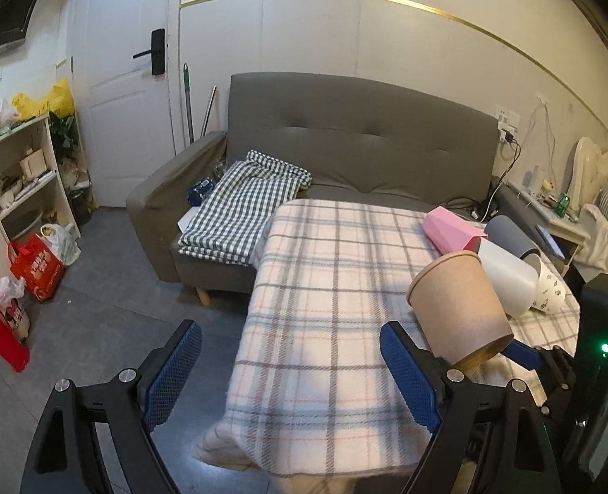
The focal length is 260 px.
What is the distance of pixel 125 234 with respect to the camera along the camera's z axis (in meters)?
1.166

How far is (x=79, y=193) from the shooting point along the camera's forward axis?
3.826 feet

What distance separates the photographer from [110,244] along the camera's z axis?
1.091 metres

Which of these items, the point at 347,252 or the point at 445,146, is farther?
the point at 445,146

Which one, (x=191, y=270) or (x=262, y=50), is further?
(x=262, y=50)

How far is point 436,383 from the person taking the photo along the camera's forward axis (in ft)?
0.218

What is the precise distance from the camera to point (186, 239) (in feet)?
1.998

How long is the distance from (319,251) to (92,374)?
34.39 inches

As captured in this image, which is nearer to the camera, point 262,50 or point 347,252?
point 347,252

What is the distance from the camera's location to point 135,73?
86.1 centimetres

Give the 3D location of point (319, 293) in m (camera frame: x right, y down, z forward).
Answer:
(0.017, 0.048, 0.264)

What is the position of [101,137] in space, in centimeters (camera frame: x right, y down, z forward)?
(-122.1, -69.0, 107.6)

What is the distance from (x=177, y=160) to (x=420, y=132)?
904 mm

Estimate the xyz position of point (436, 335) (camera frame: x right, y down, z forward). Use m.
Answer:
(0.113, 0.073, 0.185)

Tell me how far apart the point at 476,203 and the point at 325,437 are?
3.721 ft

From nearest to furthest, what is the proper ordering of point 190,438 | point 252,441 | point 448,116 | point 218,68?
point 252,441
point 190,438
point 448,116
point 218,68

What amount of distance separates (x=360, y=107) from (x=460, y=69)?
538 mm

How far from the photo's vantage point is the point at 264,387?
0.575 ft

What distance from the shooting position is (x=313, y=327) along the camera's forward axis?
0.228 m

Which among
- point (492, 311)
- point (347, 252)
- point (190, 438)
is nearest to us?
point (492, 311)

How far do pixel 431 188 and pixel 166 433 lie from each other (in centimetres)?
126.3

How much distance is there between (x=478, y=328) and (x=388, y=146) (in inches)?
35.00

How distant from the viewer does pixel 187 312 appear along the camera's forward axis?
2.695ft
